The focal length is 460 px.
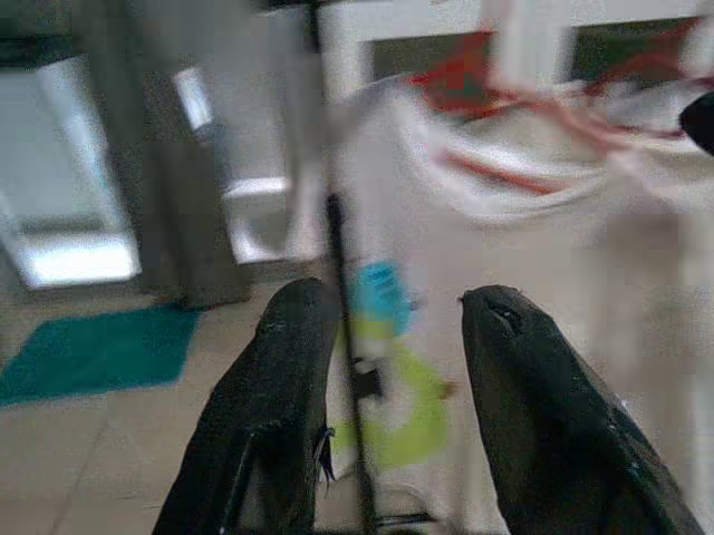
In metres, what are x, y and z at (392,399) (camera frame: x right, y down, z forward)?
(0.042, 0.165, 0.578)

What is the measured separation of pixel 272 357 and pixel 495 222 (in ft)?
1.160

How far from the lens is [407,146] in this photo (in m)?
0.421

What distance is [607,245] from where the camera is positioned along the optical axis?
337mm

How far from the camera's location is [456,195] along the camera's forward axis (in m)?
0.410

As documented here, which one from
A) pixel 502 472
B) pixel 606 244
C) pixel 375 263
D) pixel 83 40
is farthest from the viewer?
pixel 83 40

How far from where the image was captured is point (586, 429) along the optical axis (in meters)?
0.060

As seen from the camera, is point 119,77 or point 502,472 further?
point 119,77

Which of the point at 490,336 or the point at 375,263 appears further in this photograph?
the point at 375,263

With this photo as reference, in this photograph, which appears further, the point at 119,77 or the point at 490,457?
the point at 119,77

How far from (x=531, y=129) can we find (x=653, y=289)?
0.181 meters

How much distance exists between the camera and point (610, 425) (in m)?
0.061

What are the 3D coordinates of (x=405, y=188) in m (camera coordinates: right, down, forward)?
(0.045, -0.079, 0.440)

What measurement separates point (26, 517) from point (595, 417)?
115.5 cm

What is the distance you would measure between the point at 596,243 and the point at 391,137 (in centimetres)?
20.2

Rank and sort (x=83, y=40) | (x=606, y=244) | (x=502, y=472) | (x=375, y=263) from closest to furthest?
(x=502, y=472)
(x=606, y=244)
(x=375, y=263)
(x=83, y=40)

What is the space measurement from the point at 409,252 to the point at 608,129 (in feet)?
0.684

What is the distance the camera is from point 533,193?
0.362 m

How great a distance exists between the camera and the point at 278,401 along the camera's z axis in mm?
64

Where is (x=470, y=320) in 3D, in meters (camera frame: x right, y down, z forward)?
(0.023, 0.010, 0.092)

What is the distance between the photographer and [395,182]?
1.450ft

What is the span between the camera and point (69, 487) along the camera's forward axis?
91.4 centimetres
